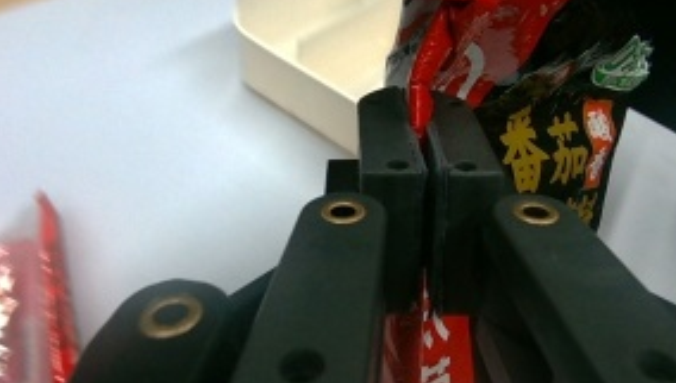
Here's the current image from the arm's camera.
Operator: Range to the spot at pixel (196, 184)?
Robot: 30.6 cm
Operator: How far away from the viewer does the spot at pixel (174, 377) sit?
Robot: 5.4 cm
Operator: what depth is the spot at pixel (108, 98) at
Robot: 33.9 cm
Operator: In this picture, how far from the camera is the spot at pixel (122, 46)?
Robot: 37.5 cm
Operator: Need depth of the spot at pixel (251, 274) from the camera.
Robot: 27.4 cm
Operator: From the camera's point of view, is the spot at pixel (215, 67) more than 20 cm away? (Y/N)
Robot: Y
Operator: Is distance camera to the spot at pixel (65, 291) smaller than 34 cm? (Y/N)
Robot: Y
